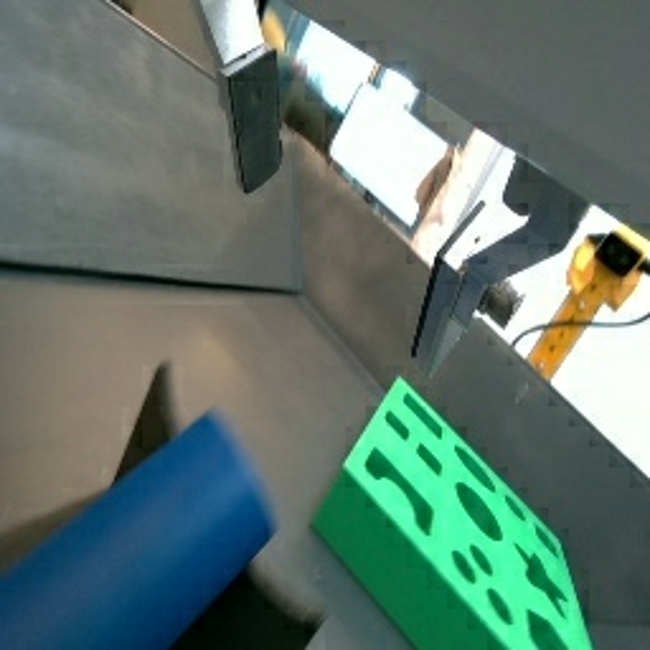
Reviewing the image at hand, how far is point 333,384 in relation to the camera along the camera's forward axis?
50.0 cm

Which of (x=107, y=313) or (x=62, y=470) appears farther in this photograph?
(x=107, y=313)

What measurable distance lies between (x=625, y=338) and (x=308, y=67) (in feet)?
7.35

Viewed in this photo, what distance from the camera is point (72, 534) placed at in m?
0.14

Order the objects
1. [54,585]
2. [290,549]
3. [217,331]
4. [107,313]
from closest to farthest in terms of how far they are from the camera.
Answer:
[54,585] → [290,549] → [107,313] → [217,331]

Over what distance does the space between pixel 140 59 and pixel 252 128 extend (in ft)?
1.14

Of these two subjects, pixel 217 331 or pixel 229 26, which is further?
pixel 217 331

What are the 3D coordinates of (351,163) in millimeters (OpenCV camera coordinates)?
(206, -734, 2400)

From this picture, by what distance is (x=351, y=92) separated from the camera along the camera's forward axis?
8.428 feet

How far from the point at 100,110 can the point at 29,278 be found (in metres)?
0.14

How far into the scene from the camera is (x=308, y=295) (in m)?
0.64

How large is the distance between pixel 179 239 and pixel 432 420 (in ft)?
1.08

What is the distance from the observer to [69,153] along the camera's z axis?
336mm

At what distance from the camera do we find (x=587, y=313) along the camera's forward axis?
0.53 m

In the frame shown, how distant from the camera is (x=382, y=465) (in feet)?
1.12

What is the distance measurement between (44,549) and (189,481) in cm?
5.2

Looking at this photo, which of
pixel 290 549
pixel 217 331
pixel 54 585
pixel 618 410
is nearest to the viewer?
pixel 54 585

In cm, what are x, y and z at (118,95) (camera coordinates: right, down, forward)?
(-19.6, -16.9, 38.5)

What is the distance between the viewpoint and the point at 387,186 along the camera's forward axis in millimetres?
2242

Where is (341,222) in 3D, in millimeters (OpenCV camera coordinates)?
(38, -124, 636)

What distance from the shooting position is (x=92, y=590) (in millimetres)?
130

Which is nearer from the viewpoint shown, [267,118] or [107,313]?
[267,118]

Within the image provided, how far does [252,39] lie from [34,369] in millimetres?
216
